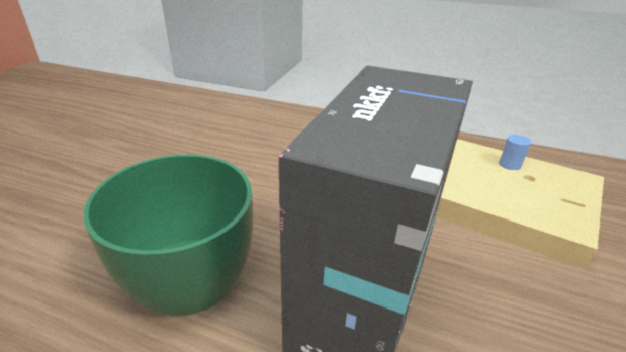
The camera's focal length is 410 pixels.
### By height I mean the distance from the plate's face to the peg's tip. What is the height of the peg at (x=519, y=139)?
Roughly 3 cm

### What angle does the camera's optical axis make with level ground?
Roughly 34 deg

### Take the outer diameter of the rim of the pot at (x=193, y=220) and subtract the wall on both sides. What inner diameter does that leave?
Roughly 11 cm

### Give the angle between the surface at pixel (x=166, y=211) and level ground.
Roughly 76 deg

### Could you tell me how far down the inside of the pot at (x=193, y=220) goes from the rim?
Roughly 8 cm

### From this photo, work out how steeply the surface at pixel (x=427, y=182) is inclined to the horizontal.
Roughly 0 deg

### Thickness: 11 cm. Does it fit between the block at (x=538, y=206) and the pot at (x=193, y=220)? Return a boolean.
True

